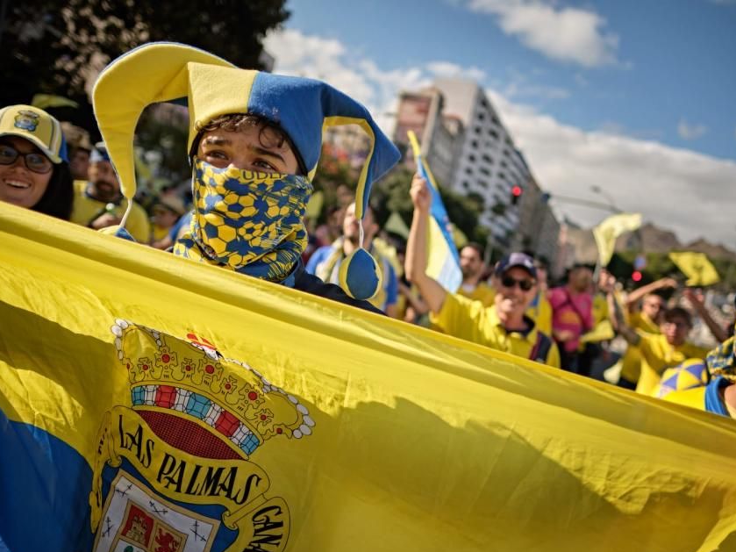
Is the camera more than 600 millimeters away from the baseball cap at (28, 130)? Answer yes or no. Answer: Yes
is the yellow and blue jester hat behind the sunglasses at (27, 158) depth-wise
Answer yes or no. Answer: No
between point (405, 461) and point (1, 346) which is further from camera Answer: Point (1, 346)
